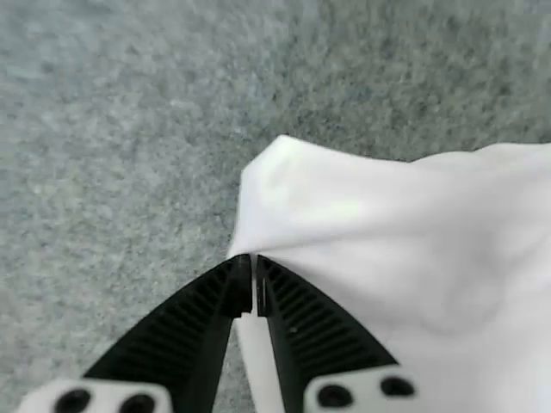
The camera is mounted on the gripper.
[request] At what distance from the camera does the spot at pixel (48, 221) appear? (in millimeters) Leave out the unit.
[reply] 131
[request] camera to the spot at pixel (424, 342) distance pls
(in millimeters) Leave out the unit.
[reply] 135
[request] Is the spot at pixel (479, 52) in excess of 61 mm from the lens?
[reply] Yes.
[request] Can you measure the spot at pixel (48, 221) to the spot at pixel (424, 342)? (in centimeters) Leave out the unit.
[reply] 13.3
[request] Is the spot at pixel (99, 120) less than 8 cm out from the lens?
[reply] No.
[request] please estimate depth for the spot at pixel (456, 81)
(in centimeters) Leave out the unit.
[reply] 11.9
